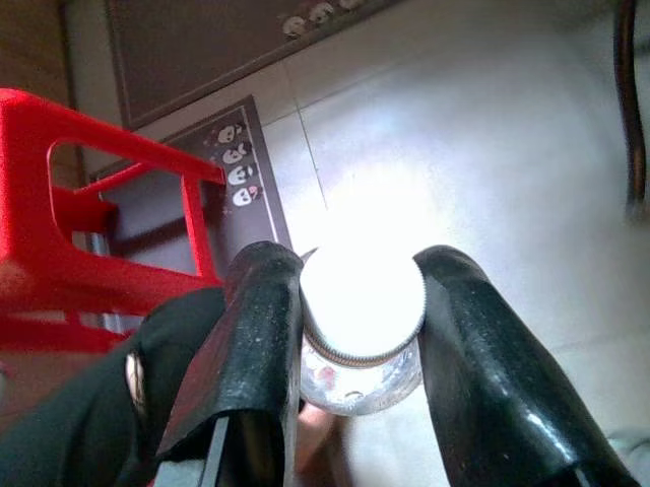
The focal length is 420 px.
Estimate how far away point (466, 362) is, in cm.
6.4
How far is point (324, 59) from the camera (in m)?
0.92
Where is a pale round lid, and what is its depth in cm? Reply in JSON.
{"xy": [362, 291], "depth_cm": 8.5}
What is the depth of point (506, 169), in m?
0.75
